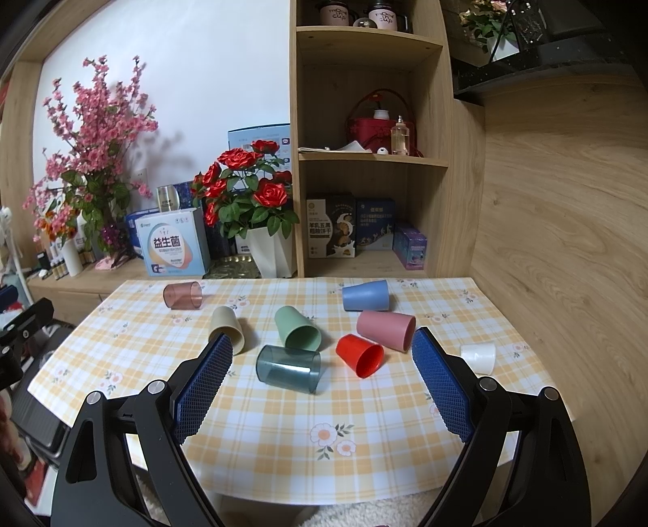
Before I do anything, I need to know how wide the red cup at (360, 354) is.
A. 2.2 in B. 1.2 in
A.
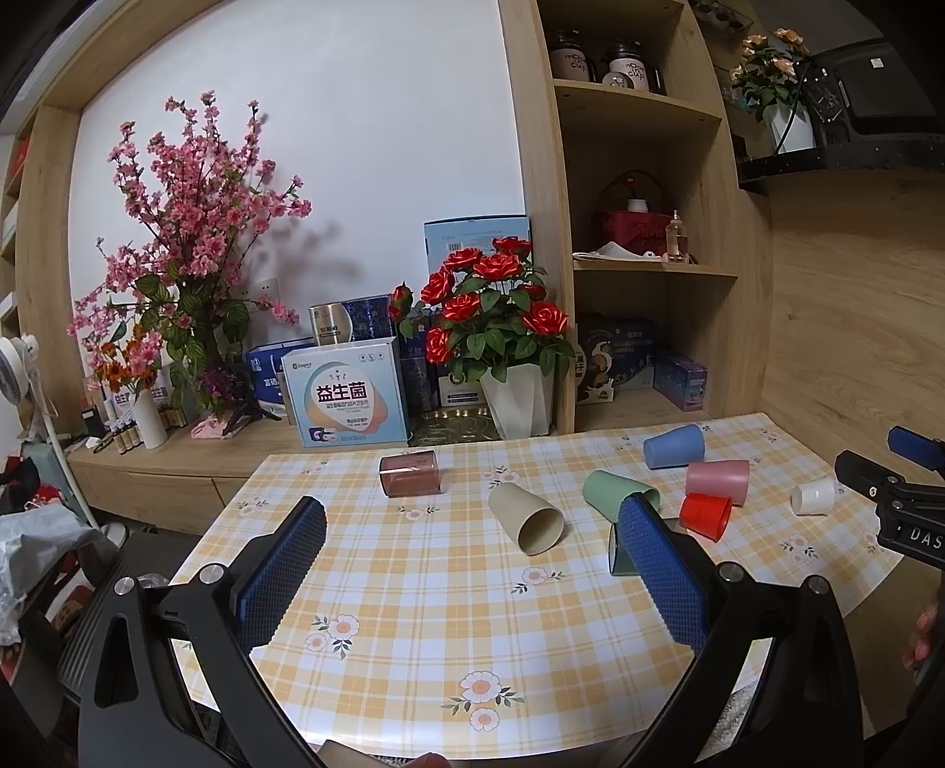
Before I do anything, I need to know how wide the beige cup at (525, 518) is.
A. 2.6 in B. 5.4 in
A.
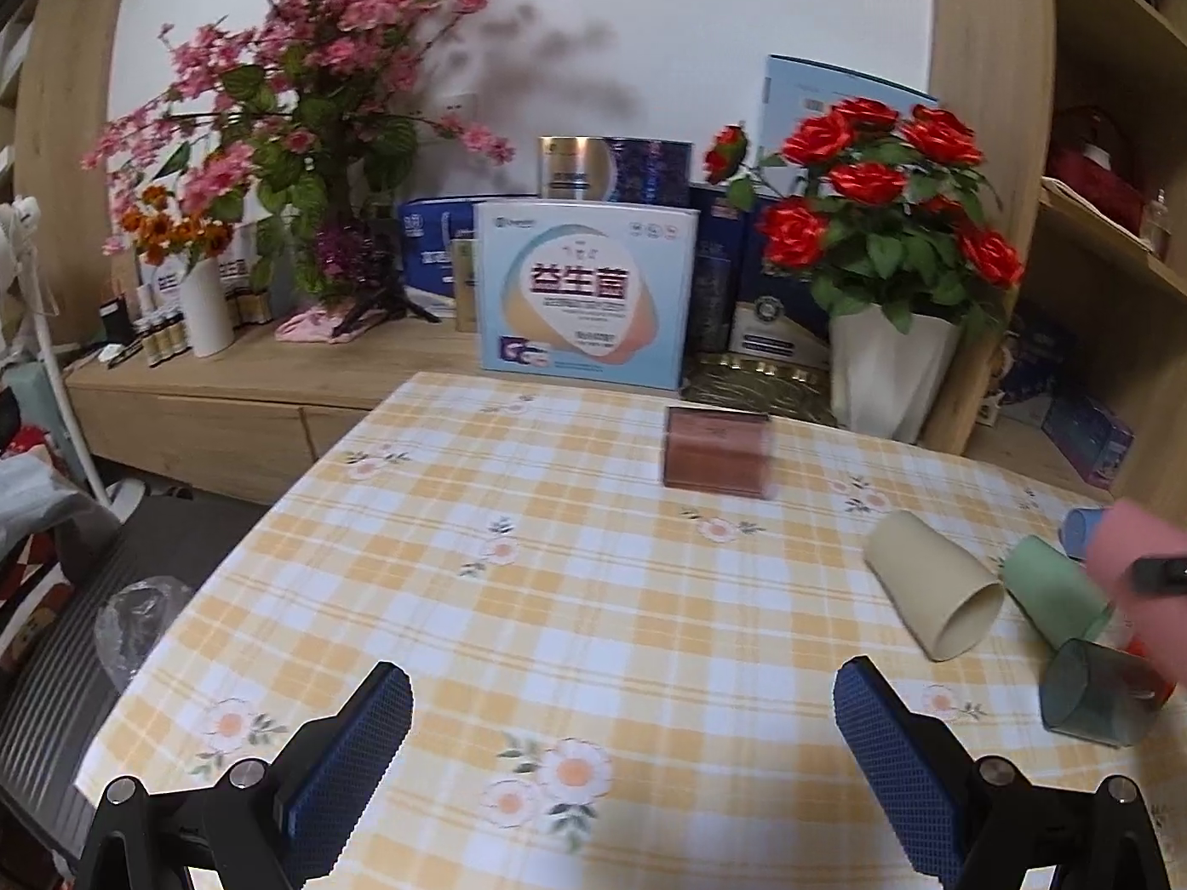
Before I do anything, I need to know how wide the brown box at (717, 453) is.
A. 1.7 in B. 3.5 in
B.
